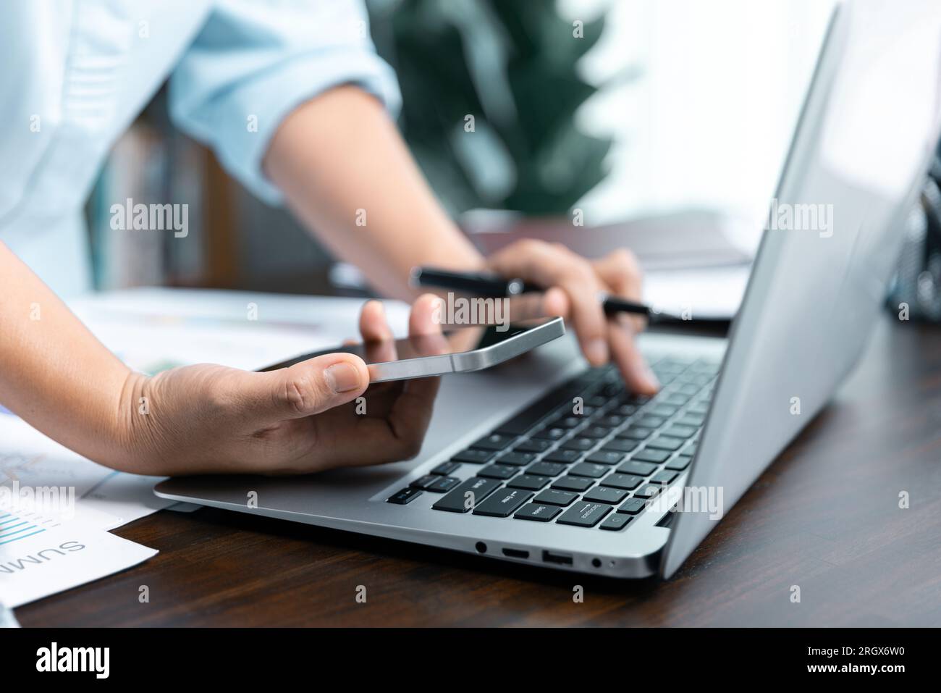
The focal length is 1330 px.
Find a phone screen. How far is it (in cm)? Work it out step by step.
Position in the image: (425, 344)
Endpoints: (262, 369), (549, 318)
Size in pixels = √((549 - 262)² + (369 - 318)²) = 291 px
True size ≈ 12.9 cm
Distance from the camera = focal length × true size / size in pixels = 1330 × 12.9 / 291 = 59.0 cm
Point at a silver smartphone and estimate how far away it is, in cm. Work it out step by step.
Position in the image: (447, 348)
Endpoints: (263, 368), (563, 332)
Size in pixels = √((563 - 263)² + (368 - 332)²) = 302 px
True size ≈ 12.4 cm
Distance from the camera = focal length × true size / size in pixels = 1330 × 12.4 / 302 = 54.6 cm
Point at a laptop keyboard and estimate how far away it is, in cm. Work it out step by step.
Position in the image: (580, 450)
Endpoints: (388, 501), (706, 405)
Size in pixels = √((706 - 388)² + (501 - 405)²) = 332 px
True size ≈ 14.5 cm
Distance from the camera = focal length × true size / size in pixels = 1330 × 14.5 / 332 = 58.1 cm
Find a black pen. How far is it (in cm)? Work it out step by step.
Position in the image: (509, 288)
Endpoints: (411, 273), (667, 316)
Size in pixels = √((667 - 411)² + (316 - 273)²) = 260 px
True size ≈ 15.6 cm
Distance from the camera = focal length × true size / size in pixels = 1330 × 15.6 / 260 = 79.8 cm
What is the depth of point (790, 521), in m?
0.545
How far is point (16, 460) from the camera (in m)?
0.591
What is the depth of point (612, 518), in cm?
50.6
